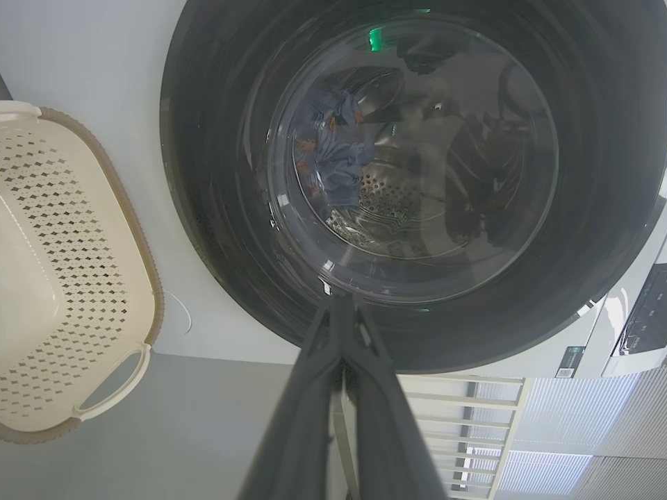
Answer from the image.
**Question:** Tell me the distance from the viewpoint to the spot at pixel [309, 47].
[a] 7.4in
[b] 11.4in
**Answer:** b

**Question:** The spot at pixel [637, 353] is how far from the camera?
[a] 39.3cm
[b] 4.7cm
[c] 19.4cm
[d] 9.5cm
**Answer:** a

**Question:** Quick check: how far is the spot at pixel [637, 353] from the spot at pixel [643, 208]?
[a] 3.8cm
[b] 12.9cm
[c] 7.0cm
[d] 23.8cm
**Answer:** d

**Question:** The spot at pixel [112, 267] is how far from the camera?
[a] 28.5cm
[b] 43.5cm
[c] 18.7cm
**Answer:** b

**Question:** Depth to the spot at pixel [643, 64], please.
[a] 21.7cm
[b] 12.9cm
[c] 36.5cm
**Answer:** a

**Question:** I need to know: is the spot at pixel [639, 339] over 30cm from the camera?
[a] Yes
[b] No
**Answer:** a

